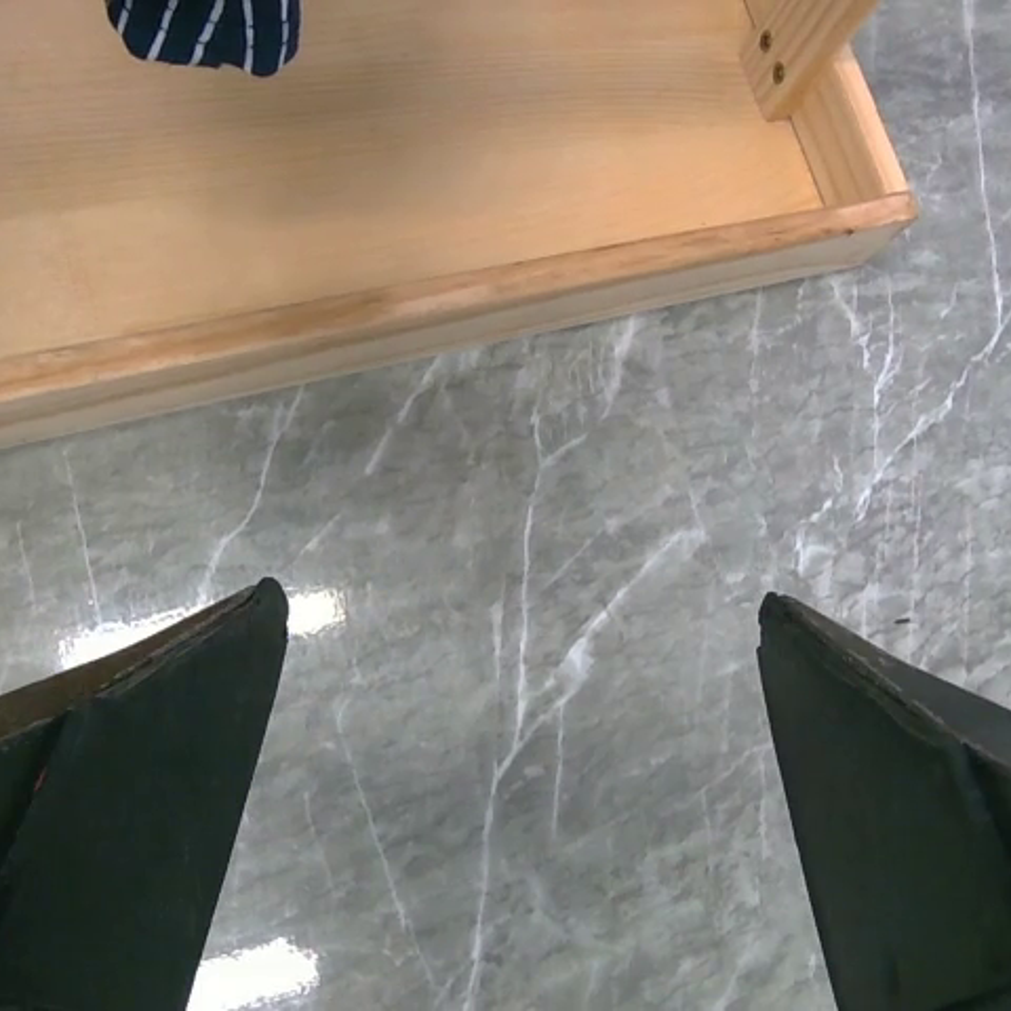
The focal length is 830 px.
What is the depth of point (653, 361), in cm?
43.5
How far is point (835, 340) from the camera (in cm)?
46.7
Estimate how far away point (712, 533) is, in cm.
42.2
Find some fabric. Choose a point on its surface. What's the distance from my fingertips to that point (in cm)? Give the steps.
Where the fingertips would meet: at (520, 609), depth ≈ 14.9 cm
Fabric: at (249, 36), depth ≈ 14.7 cm
Forward = object depth - fingertip depth = 14.7 - 14.9 = -0.2 cm
Right of the fingertips ≈ -4.9 cm
Down from the fingertips ≈ -10.3 cm
Distance = √(forward² + right² + down²) = √((-0.2)² + (-4.9)² + (-10.3)²) = 11.4 cm
